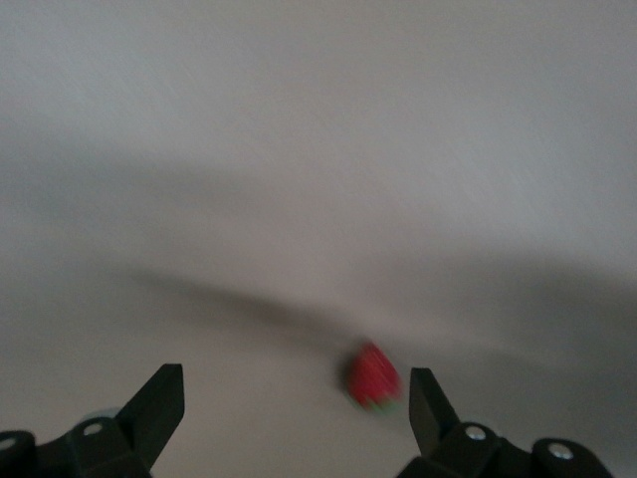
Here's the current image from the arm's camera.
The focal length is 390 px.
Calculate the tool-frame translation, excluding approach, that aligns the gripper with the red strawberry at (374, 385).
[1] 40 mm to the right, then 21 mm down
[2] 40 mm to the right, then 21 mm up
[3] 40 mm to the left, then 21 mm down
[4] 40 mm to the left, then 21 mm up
[1]
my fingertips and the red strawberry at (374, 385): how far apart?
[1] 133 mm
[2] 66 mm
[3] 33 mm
[2]
